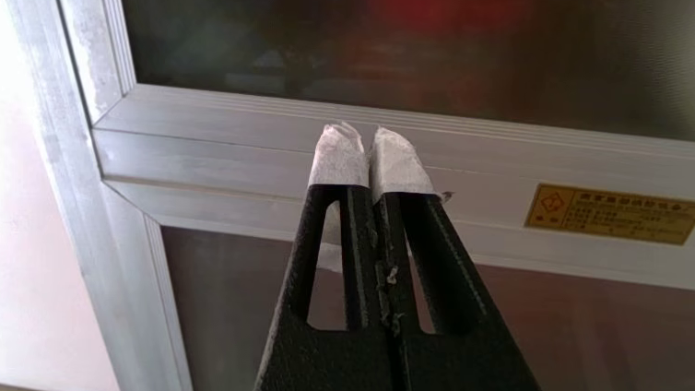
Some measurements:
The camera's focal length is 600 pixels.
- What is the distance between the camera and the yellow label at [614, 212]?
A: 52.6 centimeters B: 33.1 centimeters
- B
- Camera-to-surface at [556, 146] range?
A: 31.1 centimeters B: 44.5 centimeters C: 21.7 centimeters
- A
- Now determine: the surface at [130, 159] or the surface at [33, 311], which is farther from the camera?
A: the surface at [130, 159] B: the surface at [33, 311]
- B
